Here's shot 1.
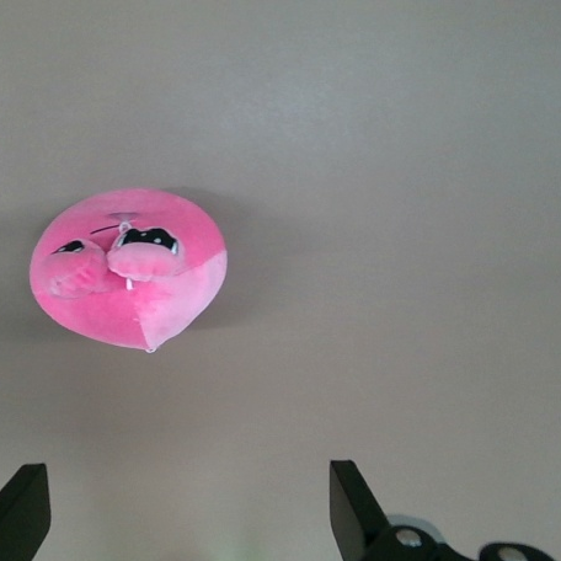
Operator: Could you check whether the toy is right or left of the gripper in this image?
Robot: Left
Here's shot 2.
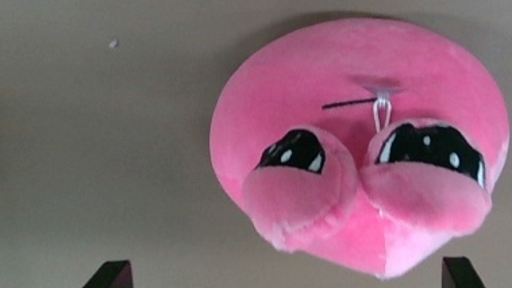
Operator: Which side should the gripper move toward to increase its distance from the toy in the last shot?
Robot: Left
